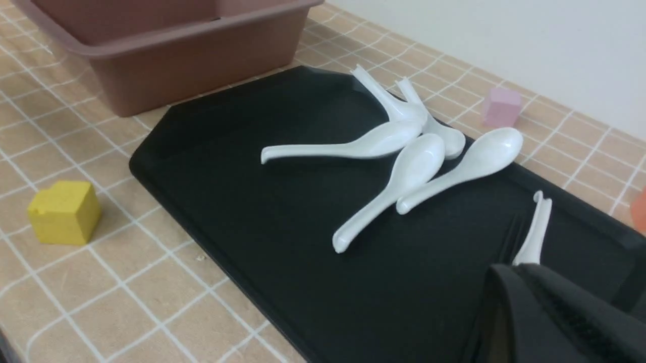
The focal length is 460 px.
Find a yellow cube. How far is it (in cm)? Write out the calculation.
Pixel: (64, 212)
Endpoints: (63, 244), (65, 180)
Span in pixels = sqrt((65 - 63)**2 + (244 - 180)**2) = 64 px
True span ~ 4.7 cm
Distance from the camera = focal length * true span / span in pixels = 460 * 4.7 / 64 = 33.8 cm
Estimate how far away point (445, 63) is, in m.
0.63
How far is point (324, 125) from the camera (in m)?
0.48
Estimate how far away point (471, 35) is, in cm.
61.8
